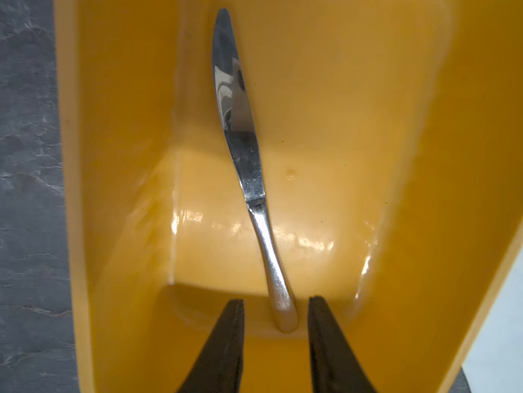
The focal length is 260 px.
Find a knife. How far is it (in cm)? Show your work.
Pixel: (241, 149)
Endpoints: (215, 23), (284, 332)
Span in pixels = √((284 − 215)² + (332 − 23)²) = 317 px
Physical span ≈ 18.3 cm
Distance from the camera = focal length × physical span / span in pixels = 260 × 18.3 / 317 = 15.0 cm
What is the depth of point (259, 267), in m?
0.167
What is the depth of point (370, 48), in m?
0.134
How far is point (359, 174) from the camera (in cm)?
15.3
